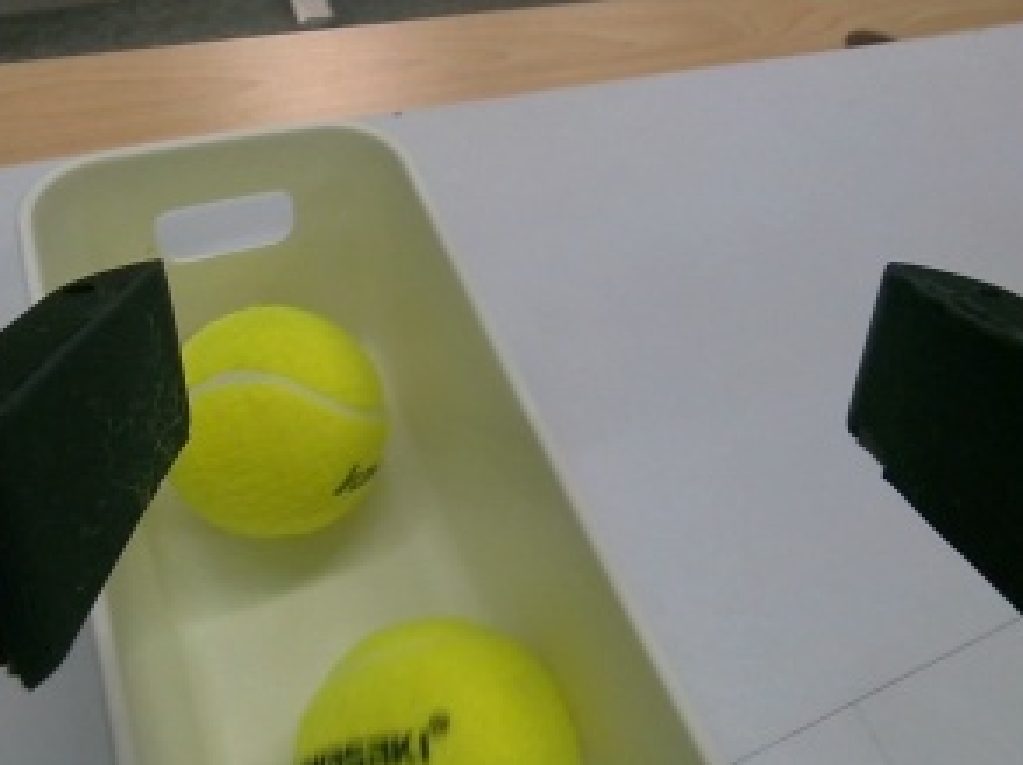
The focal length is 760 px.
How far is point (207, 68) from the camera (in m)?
0.399
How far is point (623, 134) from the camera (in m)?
0.382
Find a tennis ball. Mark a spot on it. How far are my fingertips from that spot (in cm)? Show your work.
Where the fingertips would meet: at (504, 330), depth ≈ 10.8 cm
Tennis ball: at (288, 424), depth ≈ 20.5 cm
Ahead = object depth - fingertip depth = 20.5 - 10.8 = 9.7 cm
Right of the fingertips ≈ -5.4 cm
Down from the fingertips ≈ 2.1 cm
Distance = √(ahead² + right² + down²) = √(9.7² + (-5.4)² + 2.1²) = 11.3 cm
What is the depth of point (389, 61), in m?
0.423
